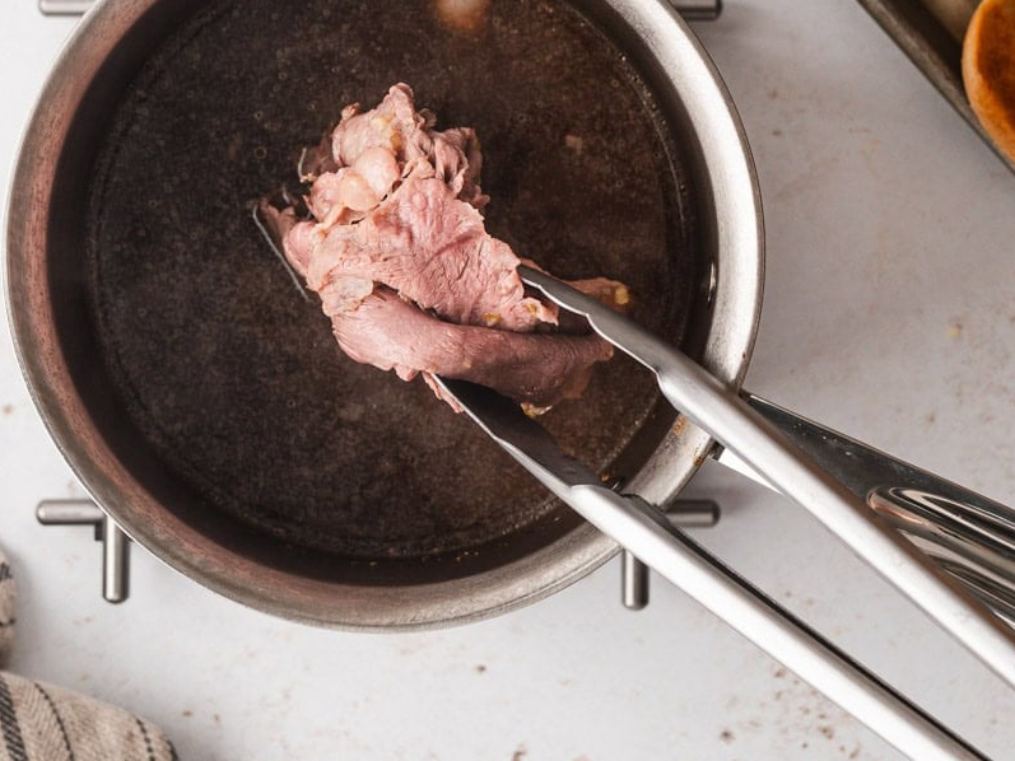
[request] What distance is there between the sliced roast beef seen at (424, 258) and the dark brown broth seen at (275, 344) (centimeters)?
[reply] 6.3 cm
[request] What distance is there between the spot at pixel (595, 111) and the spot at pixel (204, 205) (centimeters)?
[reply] 11.4 cm
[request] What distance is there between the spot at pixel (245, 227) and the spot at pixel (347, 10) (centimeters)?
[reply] 6.8 cm
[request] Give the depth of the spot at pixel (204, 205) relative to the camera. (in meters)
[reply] 0.478 m
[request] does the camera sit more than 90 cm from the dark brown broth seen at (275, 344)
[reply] no
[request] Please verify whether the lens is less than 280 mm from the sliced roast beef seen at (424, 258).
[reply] no
